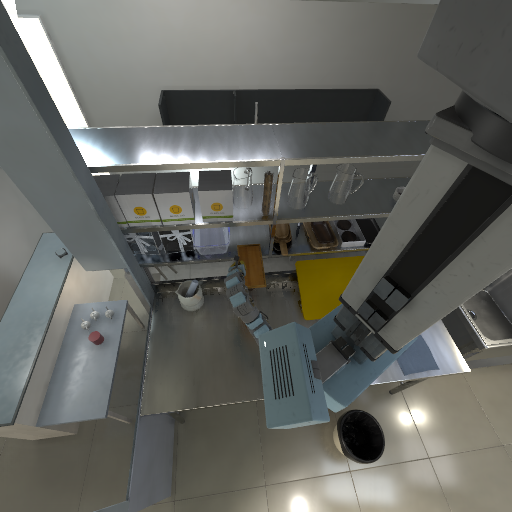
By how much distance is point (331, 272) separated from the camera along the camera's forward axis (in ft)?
5.74

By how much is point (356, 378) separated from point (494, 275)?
0.46 metres

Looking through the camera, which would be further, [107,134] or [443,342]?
[443,342]

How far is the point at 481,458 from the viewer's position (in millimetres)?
1959

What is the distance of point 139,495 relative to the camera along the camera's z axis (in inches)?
48.73

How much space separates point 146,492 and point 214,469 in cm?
66.4

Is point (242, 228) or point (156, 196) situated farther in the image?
point (242, 228)

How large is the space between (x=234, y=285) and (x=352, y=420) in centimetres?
151.6

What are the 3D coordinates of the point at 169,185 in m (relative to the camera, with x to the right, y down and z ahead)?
(-0.380, -0.310, 1.175)

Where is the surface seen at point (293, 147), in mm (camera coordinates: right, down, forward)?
(159, -459, 1131)

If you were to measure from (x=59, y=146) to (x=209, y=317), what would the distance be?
1131 mm

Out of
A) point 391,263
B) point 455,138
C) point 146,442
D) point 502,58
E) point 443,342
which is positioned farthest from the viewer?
point 443,342

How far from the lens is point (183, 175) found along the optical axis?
122.3 centimetres

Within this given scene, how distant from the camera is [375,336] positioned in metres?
0.55

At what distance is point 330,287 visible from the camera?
1.72 meters

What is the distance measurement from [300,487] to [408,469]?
2.587ft

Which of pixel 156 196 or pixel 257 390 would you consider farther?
pixel 257 390

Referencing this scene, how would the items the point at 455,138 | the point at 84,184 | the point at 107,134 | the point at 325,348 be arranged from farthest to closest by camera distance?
the point at 107,134
the point at 84,184
the point at 325,348
the point at 455,138

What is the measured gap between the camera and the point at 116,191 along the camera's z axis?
1137mm

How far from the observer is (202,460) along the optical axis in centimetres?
188.6

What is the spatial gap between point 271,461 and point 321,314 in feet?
3.81

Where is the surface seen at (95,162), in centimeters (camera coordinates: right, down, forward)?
(-60.6, -35.3, 101.0)

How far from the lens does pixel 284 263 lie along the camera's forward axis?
2.10 metres
